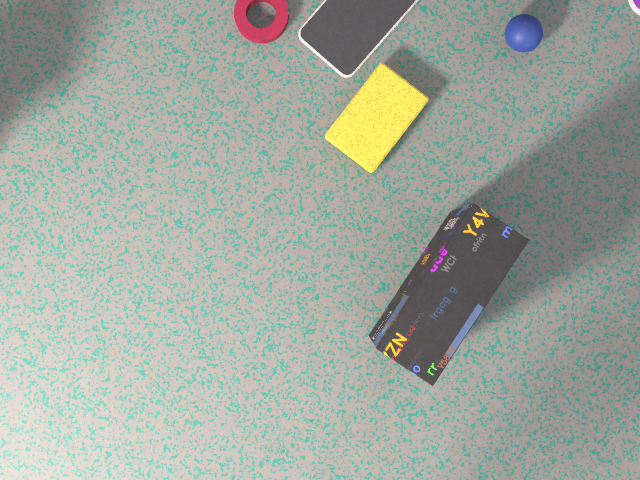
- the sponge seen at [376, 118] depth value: 4.0 feet
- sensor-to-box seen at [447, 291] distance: 3.4 feet
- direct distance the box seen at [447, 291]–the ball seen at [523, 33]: 1.0 feet
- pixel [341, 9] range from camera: 4.0 feet
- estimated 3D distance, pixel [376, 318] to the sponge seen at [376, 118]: 0.7 feet
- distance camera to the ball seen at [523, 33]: 3.9 feet
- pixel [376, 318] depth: 4.0 feet
